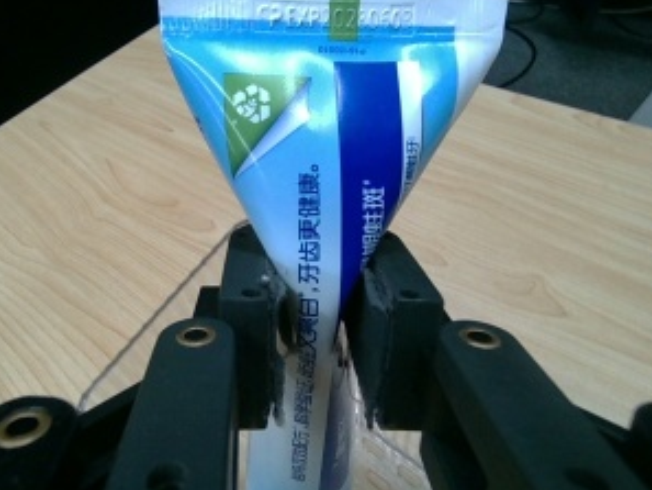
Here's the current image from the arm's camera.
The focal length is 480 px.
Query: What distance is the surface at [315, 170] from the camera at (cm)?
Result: 8.0 centimeters.
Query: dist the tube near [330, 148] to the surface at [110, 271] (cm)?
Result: 28.0 centimeters.
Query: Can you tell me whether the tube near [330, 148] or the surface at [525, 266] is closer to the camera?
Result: The tube near [330, 148].
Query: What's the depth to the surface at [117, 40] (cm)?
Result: 61.1 centimeters.
